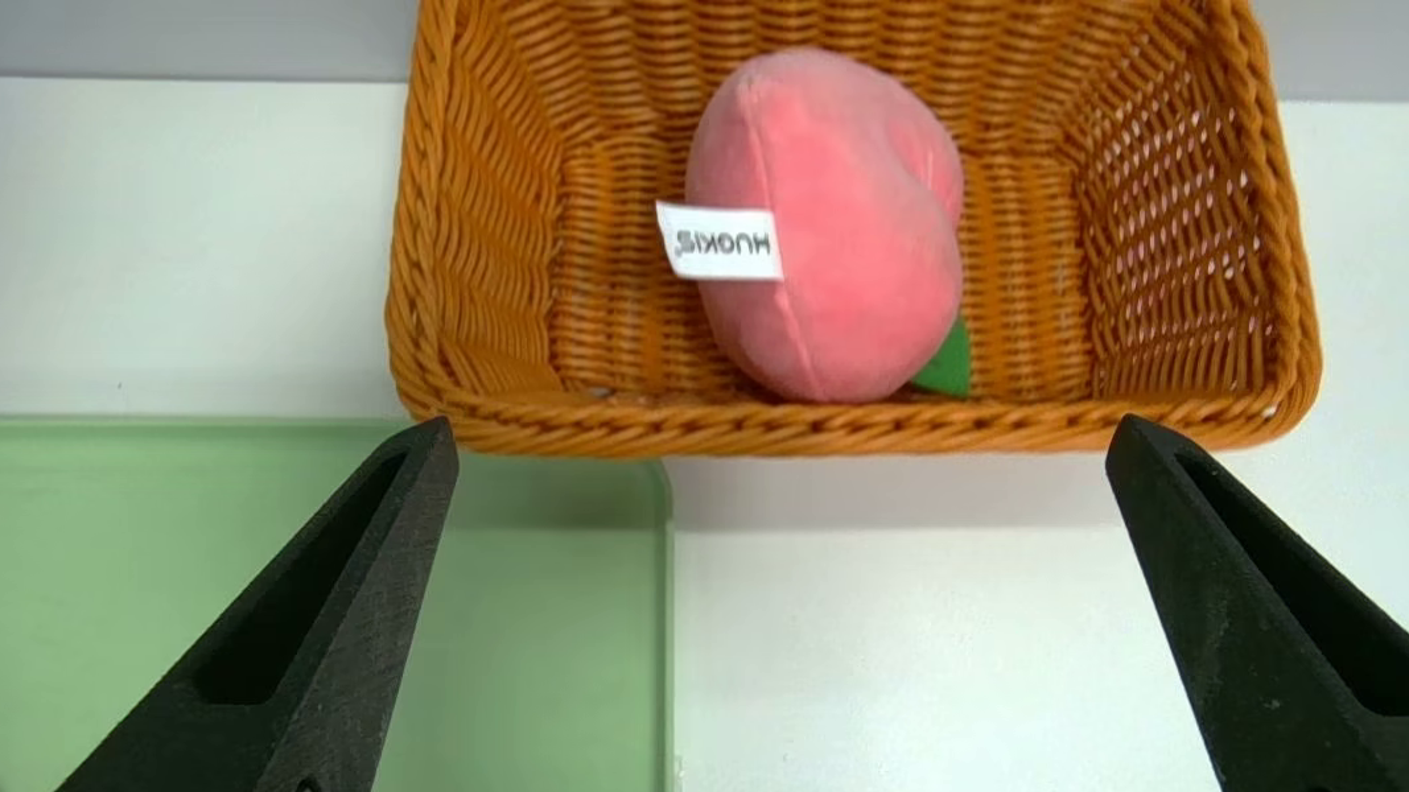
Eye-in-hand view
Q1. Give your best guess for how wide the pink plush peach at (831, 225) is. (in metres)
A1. 0.097 m.

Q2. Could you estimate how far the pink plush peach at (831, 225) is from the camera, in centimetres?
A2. 24.7 cm.

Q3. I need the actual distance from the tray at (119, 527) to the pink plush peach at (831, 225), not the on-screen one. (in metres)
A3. 0.291 m.

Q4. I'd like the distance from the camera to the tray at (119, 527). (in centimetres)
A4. 33.0 cm.

